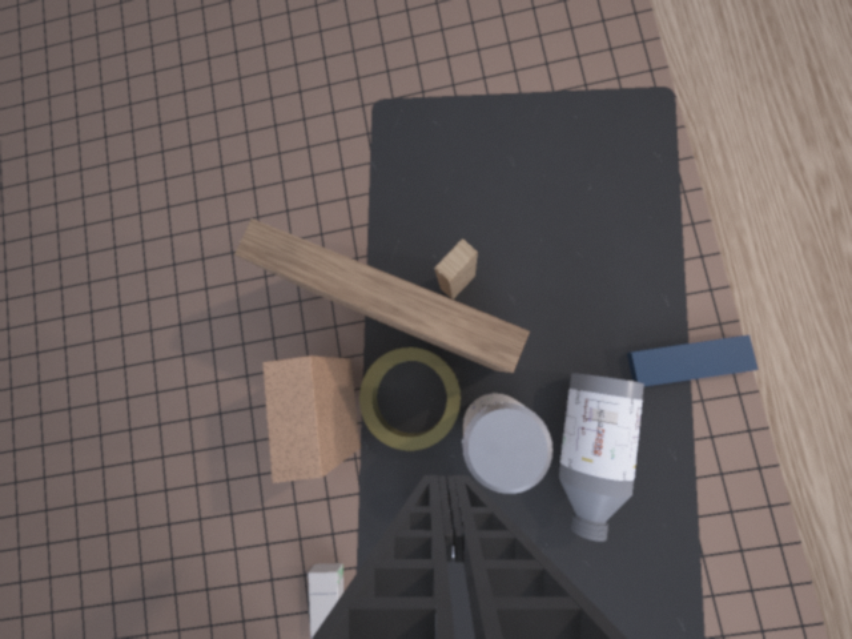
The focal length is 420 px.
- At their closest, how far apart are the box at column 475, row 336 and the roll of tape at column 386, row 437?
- 9 mm
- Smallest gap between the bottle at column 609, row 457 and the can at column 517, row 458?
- 29 mm
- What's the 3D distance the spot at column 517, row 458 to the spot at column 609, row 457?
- 104 mm
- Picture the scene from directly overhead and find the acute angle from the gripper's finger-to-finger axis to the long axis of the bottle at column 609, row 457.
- 82 degrees
